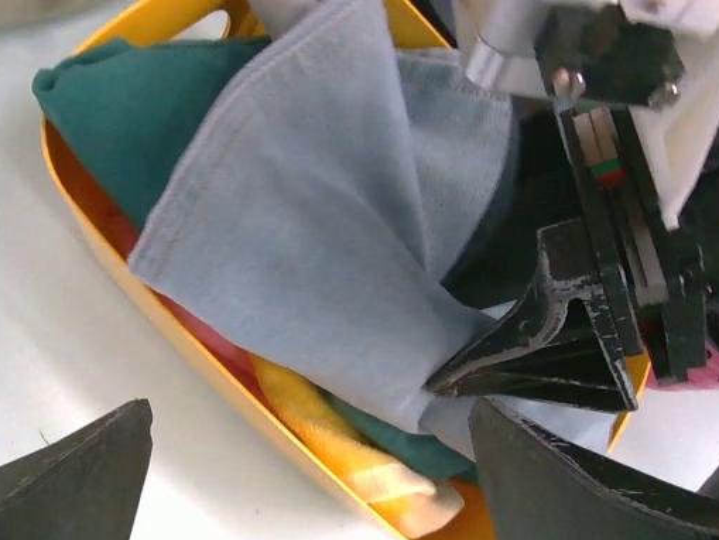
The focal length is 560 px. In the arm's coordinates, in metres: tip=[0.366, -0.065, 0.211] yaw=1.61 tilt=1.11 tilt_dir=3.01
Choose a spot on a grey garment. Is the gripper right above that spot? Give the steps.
Grey garment: pixel (332, 184)
Spot straight below the gripper: (200, 437)
Gap right in the picture ≈ 0.027 m
Gap up in the picture ≈ 0.091 m
Picture right, in the arm's axes = (cos(yaw), sin(yaw)) = (cos(1.61), sin(1.61)) = (-0.039, 0.999)
Picture up, in the arm's axes = (-sin(yaw), cos(yaw)) = (-0.999, -0.039)
Move = gap right · picture right + gap up · picture up = 0.027 · (-0.039, 0.999) + 0.091 · (-0.999, -0.039) = (-0.092, 0.023) m
Target = tip + move = (0.366, -0.065) + (-0.092, 0.023) = (0.274, -0.042) m
Distance to move = √((-0.092)² + 0.023²) = 0.095 m
Lined up (within 0.02 m)? 0.095 ≥ 0.02, so no
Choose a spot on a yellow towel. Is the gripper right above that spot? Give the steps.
Yellow towel: pixel (417, 505)
Spot straight below the gripper: (200, 437)
Gap right in the picture ≈ 0.100 m
Gap up in the picture ≈ -0.037 m
Picture right, in the arm's axes = (cos(yaw), sin(yaw)) = (cos(1.61), sin(1.61)) = (-0.039, 0.999)
Picture up, in the arm's axes = (-sin(yaw), cos(yaw)) = (-0.999, -0.039)
Move = gap right · picture right + gap up · picture up = 0.100 · (-0.039, 0.999) + (-0.037) · (-0.999, -0.039) = (0.033, 0.101) m
Target = tip + move = (0.366, -0.065) + (0.033, 0.101) = (0.399, 0.036) m
Distance to move = √(0.033² + 0.101²) = 0.106 m
Lined up (within 0.02 m)? 0.106 ≥ 0.02, so no
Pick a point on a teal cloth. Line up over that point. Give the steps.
Teal cloth: pixel (126, 105)
Spot straight below the gripper: (200, 437)
Gap right in the picture ≈ -0.050 m
Gap up in the picture ≈ 0.125 m
Picture right, in the arm's axes = (cos(yaw), sin(yaw)) = (cos(1.61), sin(1.61)) = (-0.039, 0.999)
Picture up, in the arm's axes = (-sin(yaw), cos(yaw)) = (-0.999, -0.039)
Move = gap right · picture right + gap up · picture up = -0.050 · (-0.039, 0.999) + 0.125 · (-0.999, -0.039) = (-0.123, -0.055) m
Target = tip + move = (0.366, -0.065) + (-0.123, -0.055) = (0.243, -0.120) m
Distance to move = √((-0.123)² + (-0.055)²) = 0.135 m
Lined up already (within 0.02 m)? 0.135 ≥ 0.02, so no
